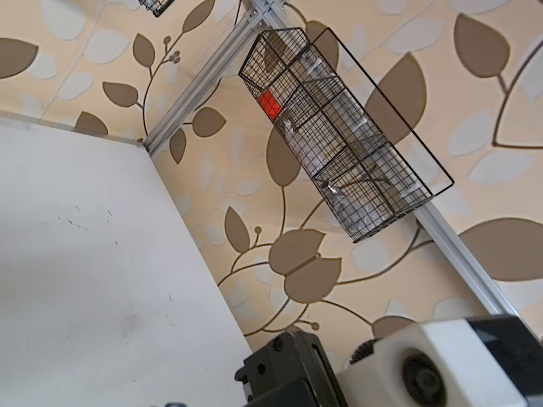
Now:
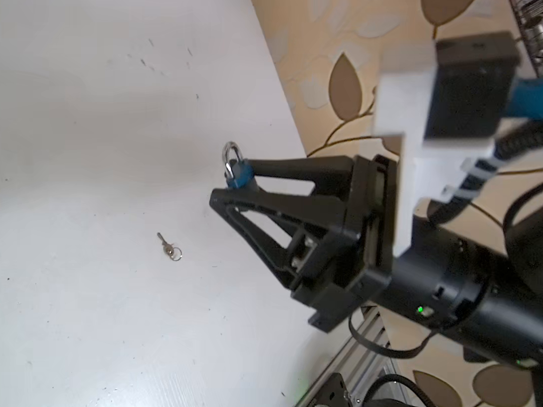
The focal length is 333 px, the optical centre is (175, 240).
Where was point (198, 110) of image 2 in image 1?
[117, 254]
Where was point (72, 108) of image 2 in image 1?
[9, 259]
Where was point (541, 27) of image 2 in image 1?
[330, 187]
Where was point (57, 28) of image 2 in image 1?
[1, 204]
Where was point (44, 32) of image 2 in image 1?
out of view
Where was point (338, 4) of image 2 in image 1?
[220, 176]
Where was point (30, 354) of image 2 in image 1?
out of view
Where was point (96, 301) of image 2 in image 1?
out of view
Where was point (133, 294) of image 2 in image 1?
out of view
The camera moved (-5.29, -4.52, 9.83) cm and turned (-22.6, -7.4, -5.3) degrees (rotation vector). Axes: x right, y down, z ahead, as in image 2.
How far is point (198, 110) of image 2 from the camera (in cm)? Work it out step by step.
In image 1: (117, 254)
Lens distortion: small, but non-square pixels can throw off triangulation
Estimated depth ≈ 48.0 cm
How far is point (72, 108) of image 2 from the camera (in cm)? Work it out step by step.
In image 1: (9, 259)
Lens distortion: small, but non-square pixels can throw off triangulation
Estimated depth ≈ 36.1 cm
